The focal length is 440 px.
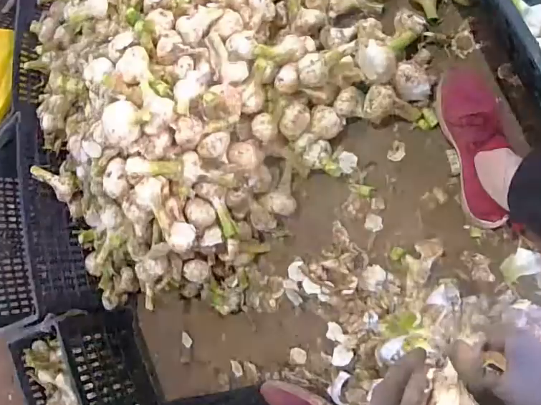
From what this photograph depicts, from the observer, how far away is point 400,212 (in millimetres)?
664

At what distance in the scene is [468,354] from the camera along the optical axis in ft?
0.95

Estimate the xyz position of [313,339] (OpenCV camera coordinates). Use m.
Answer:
(0.067, 0.238, 0.749)

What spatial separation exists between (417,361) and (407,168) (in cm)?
39.9

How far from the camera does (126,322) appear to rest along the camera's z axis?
3.180 feet

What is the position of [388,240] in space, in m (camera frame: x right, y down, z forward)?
(0.185, 0.061, 0.676)

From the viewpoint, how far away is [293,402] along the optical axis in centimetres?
67.6

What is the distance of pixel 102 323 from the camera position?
0.92m

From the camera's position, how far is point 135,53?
0.62 metres

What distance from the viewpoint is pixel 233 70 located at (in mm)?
656

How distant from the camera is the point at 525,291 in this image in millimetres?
554

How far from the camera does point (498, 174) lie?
49.5 cm

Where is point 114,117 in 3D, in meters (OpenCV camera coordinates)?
(-0.232, -0.116, 0.601)
